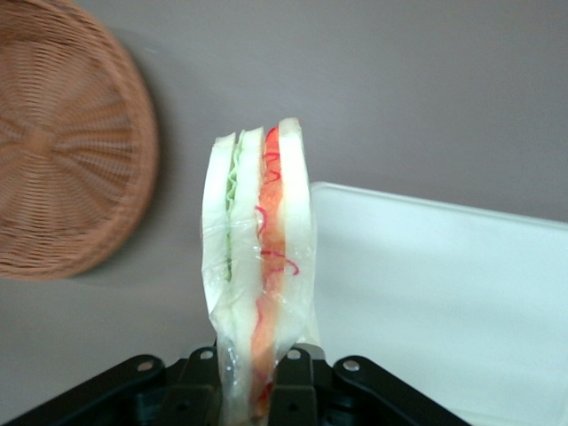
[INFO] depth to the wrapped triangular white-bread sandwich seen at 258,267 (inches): 5
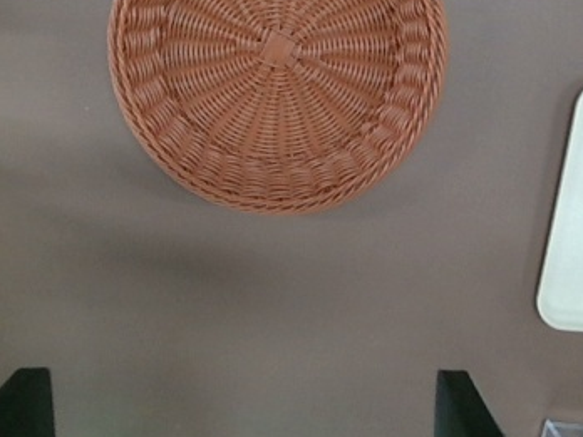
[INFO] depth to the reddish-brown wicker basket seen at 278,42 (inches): 23
